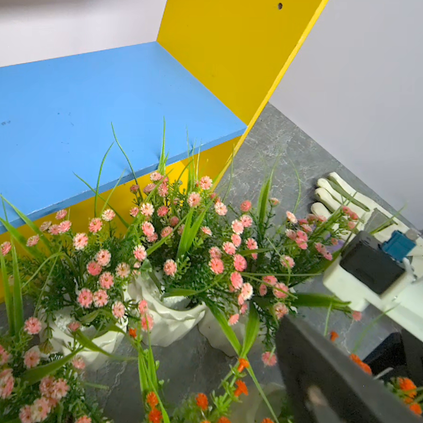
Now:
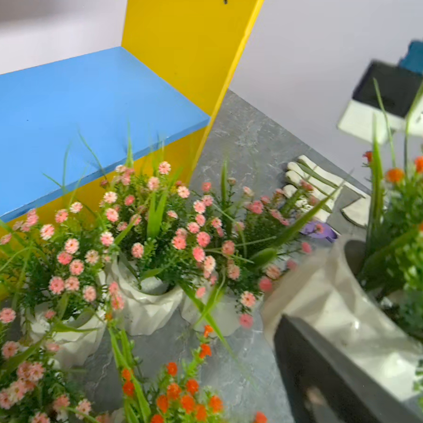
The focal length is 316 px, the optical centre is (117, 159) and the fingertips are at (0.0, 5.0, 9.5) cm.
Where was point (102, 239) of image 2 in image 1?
[135, 253]
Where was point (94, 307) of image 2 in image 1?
[118, 321]
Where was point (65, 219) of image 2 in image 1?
[99, 228]
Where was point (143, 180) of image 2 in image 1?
[179, 192]
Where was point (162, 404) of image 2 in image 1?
out of view
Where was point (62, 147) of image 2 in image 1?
[92, 147]
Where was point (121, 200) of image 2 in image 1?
[155, 211]
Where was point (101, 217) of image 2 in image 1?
[133, 227]
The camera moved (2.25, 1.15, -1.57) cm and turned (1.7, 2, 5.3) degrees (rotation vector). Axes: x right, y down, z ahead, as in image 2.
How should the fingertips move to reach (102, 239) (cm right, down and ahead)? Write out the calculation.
Match in image 1: (135, 253)
Lens distortion: small
Corrected for the turn = (135, 253) rotated by (-1.7, -2, -5.3) degrees = (133, 262)
Parallax in x = 133 - 102 = 31 px
Pixels from centre = 133 - 117 = 16 px
Depth = (focal length * move right - pixels from centre * move ahead) / parallax = (316 * 2.25 - 16 * (-1.57)) / 31 = (711 - (-25.12)) / 31 = 736.12 / 31 = 23.7 cm
Right of the camera ≈ -1.1 cm
Down from the camera ≈ 5.6 cm
Offset = (right, down, depth) - fingertips = (-1.1, 5.6, 23.7) - (0.0, 5.0, 9.5) = (-1.1, 0.6, 14.2) cm
Between the fingers? no
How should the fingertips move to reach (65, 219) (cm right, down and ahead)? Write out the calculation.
Match in image 1: (99, 228)
Lens distortion: small
Corrected for the turn = (99, 228) rotated by (-1.7, -2, -5.3) degrees = (95, 240)
Parallax in x = 95 - 65 = 30 px
Pixels from centre = 95 - 117 = -22 px
Depth = (focal length * move right - pixels from centre * move ahead) / parallax = (316 * 2.25 - (-22) * (-1.57)) / 30 = (711 - 34.54) / 30 = 676.46 / 30 = 22.5 cm
Right of the camera ≈ -3.7 cm
Down from the camera ≈ 4.0 cm
Offset = (right, down, depth) - fingertips = (-3.7, 4.0, 22.5) - (0.0, 5.0, 9.5) = (-3.7, -1.0, 13.0) cm
Between the fingers? no
